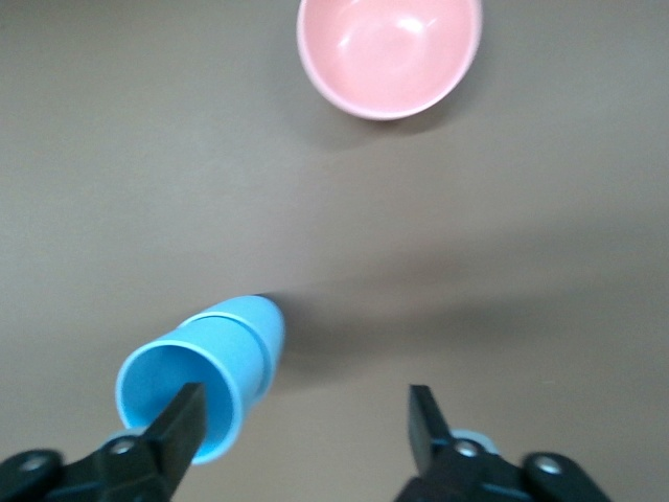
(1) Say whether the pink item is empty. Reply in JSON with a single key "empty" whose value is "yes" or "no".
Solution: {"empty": "yes"}
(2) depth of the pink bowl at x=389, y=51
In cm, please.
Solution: about 34.6 centimetres
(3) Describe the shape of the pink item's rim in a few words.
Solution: round, like a circle
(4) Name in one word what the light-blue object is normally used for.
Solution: drinking
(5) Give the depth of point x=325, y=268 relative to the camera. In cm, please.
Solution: about 38.5 centimetres
